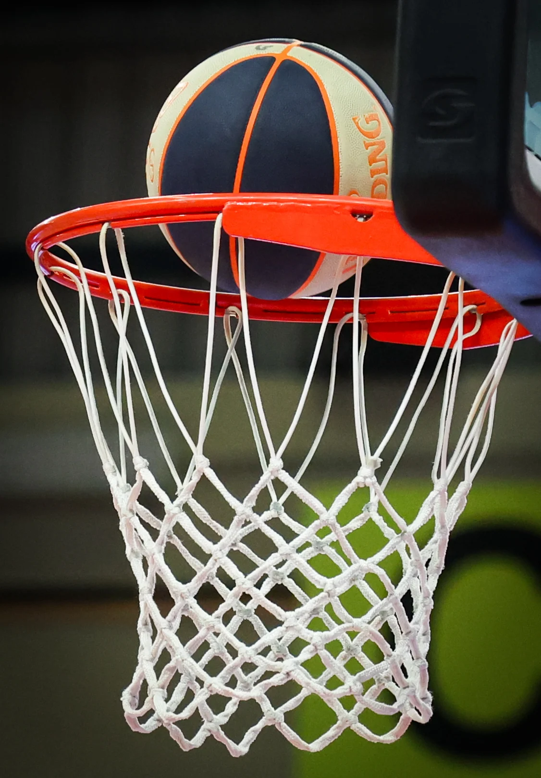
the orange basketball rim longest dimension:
0.5m.
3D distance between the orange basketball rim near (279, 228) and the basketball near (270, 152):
0.1m.
